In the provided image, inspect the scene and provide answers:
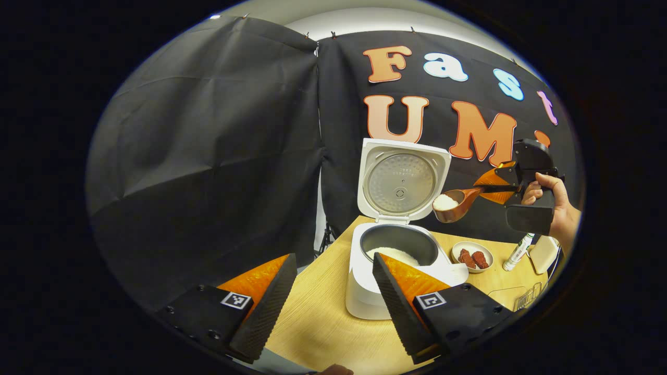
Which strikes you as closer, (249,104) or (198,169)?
(198,169)

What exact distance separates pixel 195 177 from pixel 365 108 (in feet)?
2.811

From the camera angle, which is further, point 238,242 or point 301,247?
point 301,247

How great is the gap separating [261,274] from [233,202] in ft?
1.866

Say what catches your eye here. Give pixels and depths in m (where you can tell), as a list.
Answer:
- open rice cooker (365,285): 0.225 m
- desk (322,322)
- wooden spoon (455,204)

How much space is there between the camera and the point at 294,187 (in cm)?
87.6

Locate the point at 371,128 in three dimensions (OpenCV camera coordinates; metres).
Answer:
(0.198, -0.373, 0.796)

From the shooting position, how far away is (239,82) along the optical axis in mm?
418

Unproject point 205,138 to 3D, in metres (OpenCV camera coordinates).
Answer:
(-0.415, -0.195, 0.393)

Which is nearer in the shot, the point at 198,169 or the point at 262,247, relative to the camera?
the point at 198,169

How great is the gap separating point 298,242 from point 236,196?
23.45 inches

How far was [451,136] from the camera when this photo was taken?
1.874 feet

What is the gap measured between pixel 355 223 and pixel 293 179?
0.407 m

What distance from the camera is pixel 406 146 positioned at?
1.127ft

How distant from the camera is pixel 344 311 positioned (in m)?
0.297

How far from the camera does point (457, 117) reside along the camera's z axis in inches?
20.39

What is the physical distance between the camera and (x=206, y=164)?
0.424 meters

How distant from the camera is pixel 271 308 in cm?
7.4
